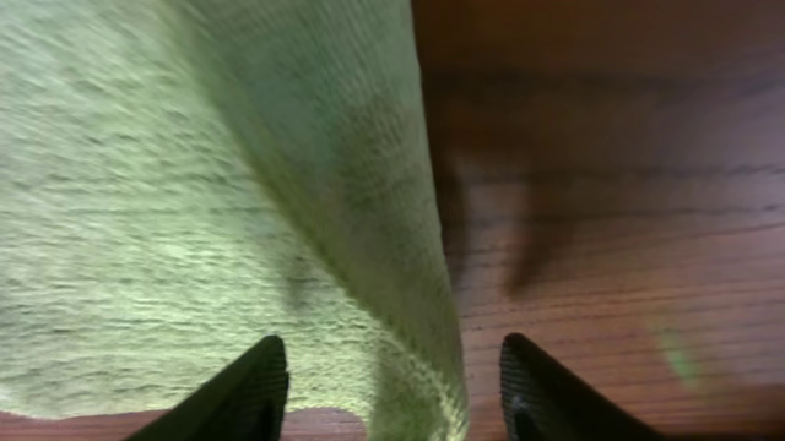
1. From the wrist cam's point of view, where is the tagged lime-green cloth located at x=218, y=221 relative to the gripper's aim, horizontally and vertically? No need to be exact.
Left 3cm, up 4cm
